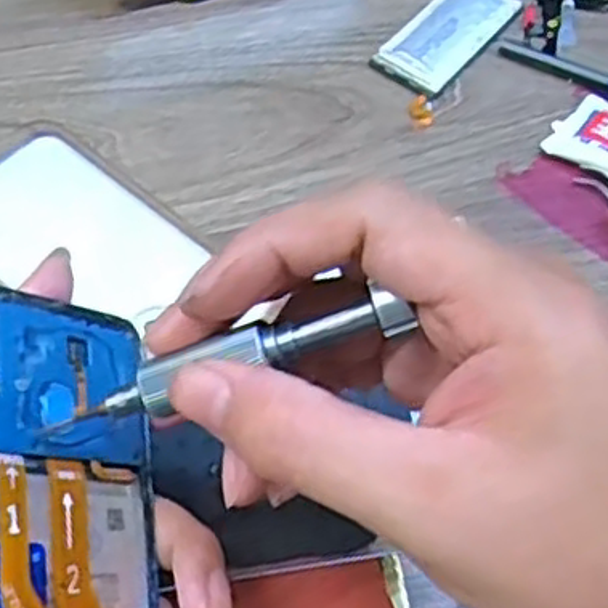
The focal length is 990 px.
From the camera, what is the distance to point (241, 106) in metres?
0.501

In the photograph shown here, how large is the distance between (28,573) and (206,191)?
250 mm

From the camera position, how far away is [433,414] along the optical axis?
0.225 m

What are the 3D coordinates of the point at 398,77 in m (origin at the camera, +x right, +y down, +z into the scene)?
(0.049, -0.118, 0.510)

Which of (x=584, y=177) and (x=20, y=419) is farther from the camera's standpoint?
(x=584, y=177)

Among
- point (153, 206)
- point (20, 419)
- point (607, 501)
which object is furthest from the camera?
point (153, 206)

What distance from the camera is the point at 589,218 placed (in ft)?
1.520

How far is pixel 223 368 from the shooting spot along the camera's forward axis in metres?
0.235

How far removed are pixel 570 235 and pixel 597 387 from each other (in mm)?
263

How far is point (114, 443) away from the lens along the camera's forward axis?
28.9cm

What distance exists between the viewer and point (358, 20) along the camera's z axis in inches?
21.19

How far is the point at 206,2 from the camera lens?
54.6cm

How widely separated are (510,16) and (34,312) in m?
0.353

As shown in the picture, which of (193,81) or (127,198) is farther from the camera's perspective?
(193,81)

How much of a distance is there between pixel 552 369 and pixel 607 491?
0.028m

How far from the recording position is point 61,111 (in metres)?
0.496

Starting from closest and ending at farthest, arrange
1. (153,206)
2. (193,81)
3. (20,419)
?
(20,419) → (153,206) → (193,81)

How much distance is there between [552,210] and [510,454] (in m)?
0.284

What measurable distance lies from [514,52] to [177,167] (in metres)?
0.192

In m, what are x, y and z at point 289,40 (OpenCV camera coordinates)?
(-0.008, -0.142, 0.527)

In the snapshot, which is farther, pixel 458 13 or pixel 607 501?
pixel 458 13

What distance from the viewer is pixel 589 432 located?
21.0cm

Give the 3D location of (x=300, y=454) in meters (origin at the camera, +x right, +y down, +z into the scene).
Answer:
(-0.001, 0.033, 0.218)
